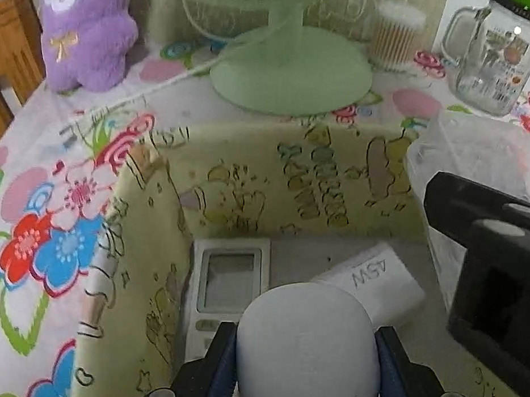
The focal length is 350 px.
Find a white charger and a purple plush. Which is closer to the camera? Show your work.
White charger: at (377, 276), depth ≈ 18.7 cm
Purple plush: at (89, 33), depth ≈ 27.1 cm
Depths: 18.7 < 27.1
Closer: white charger
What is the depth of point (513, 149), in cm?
13.0
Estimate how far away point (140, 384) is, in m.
0.126
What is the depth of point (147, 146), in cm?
15.0
